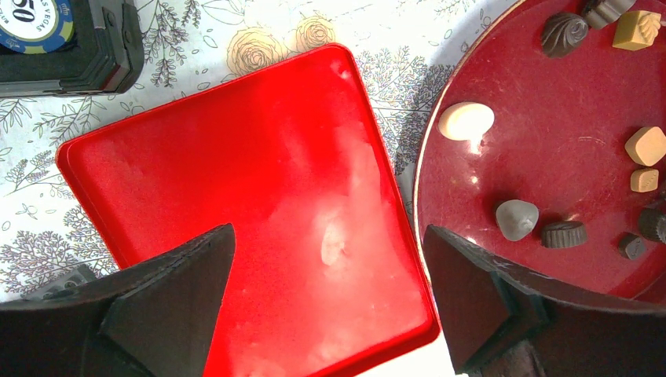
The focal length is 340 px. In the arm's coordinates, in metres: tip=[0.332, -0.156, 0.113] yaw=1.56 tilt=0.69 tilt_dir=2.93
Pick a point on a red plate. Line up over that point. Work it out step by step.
Red plate: at (257, 156)
Where the gripper would land: (309, 191)
Gap right in the picture ≈ -0.035 m
Gap up in the picture ≈ 0.026 m
Picture right, in the arm's axes = (cos(yaw), sin(yaw)) = (cos(1.56), sin(1.56)) = (0.011, 1.000)
Picture up, in the arm's axes = (-sin(yaw), cos(yaw)) = (-1.000, 0.011)
Move = gap right × picture right + gap up × picture up = -0.035 × (0.011, 1.000) + 0.026 × (-1.000, 0.011) = (-0.026, -0.035) m
New position = tip + move = (0.332, -0.156) + (-0.026, -0.035) = (0.306, -0.191) m
Distance to move = √((-0.026)² + (-0.035)²) = 0.044 m
Lined up before moving (within 0.02 m)? 0.044 ≥ 0.02, so no
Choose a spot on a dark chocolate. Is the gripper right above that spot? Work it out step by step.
Dark chocolate: at (565, 29)
Where the gripper would land: (309, 191)
Gap right in the picture ≈ 0.174 m
Gap up in the picture ≈ 0.112 m
Picture right, in the arm's axes = (cos(yaw), sin(yaw)) = (cos(1.56), sin(1.56)) = (0.011, 1.000)
Picture up, in the arm's axes = (-sin(yaw), cos(yaw)) = (-1.000, 0.011)
Move = gap right × picture right + gap up × picture up = 0.174 × (0.011, 1.000) + 0.112 × (-1.000, 0.011) = (-0.110, 0.175) m
New position = tip + move = (0.332, -0.156) + (-0.110, 0.175) = (0.222, 0.019) m
Distance to move = √((-0.110)² + 0.175²) = 0.207 m
Lined up (within 0.02 m)? 0.207 ≥ 0.02, so no
